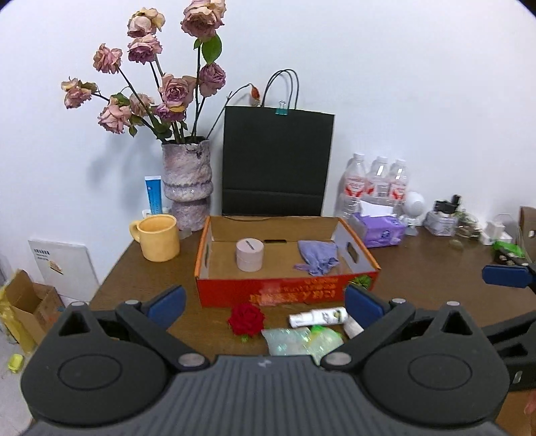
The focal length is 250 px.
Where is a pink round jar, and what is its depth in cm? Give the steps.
Location: (250, 255)
Edge pixels: (250, 237), (250, 272)
Span in pixels = 272 - 237 = 35 px
Real span ≈ 7.3 cm
Depth = focal length × real span / span in pixels = 250 × 7.3 / 35 = 52.1 cm
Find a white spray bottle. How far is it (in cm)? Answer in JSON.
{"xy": [318, 317], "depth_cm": 38.2}
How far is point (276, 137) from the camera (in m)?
0.547
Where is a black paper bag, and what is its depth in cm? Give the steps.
Location: (276, 161)
Edge pixels: (222, 160), (329, 164)
Span in pixels = √((329 - 222)² + (164 - 160)²) = 107 px
Real span ≈ 25.2 cm
Depth = focal length × real span / span in pixels = 250 × 25.2 / 107 = 58.9 cm
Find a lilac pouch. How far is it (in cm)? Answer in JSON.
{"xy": [317, 257], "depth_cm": 53.8}
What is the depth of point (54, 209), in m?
0.734
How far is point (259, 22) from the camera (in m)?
0.505
